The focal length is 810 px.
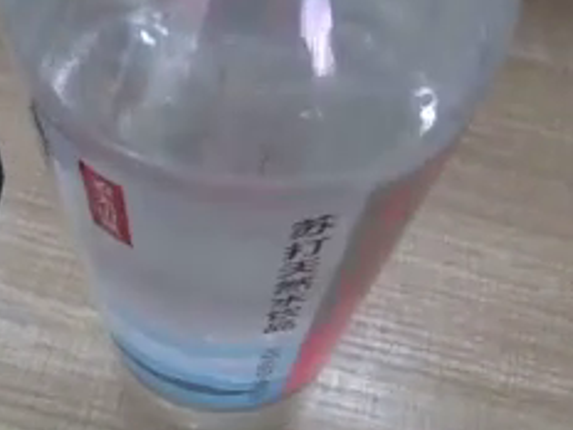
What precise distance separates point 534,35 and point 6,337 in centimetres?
20.7

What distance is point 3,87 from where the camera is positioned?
26.1cm

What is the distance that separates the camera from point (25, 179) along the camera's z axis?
251 mm

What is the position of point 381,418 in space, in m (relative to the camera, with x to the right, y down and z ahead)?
(0.027, 0.058, 0.232)

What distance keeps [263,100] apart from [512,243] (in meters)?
0.187

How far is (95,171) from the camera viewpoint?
0.323 feet

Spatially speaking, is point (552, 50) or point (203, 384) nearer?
point (203, 384)

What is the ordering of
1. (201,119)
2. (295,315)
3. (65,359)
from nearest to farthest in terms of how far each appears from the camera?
(201,119) < (295,315) < (65,359)

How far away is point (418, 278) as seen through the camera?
0.250 metres

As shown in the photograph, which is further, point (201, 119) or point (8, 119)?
point (8, 119)

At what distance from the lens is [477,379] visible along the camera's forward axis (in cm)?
24.0

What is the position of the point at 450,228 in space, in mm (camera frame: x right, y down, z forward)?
(52, 4, 258)

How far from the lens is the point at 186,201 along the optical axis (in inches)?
3.82

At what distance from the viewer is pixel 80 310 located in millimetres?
237

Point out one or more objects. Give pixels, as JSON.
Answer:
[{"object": "clear water bottle", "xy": [253, 122]}]

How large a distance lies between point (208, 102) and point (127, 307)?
58mm

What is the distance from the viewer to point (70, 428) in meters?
0.223

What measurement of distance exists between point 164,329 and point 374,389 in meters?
0.113
